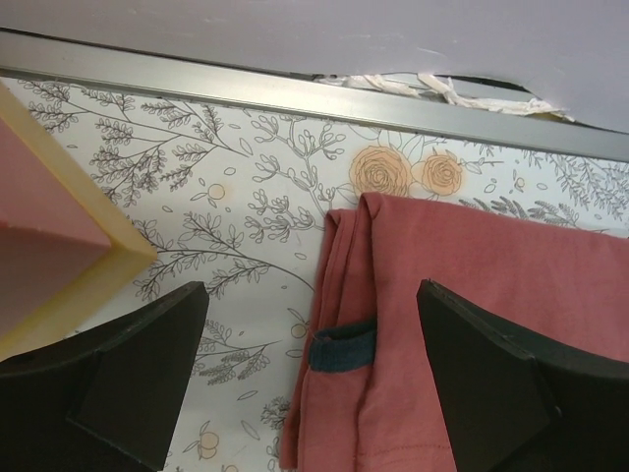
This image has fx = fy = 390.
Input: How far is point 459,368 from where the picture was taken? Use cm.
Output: I'd estimate 10.8 cm.
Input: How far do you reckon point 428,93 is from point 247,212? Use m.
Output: Approximately 0.153 m.
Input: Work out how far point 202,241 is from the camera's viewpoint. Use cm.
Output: Close to 21.1 cm.
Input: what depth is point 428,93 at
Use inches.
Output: Depth: 10.5 in.
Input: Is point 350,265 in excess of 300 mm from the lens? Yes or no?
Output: No
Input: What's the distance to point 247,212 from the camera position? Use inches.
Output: About 8.5 in.
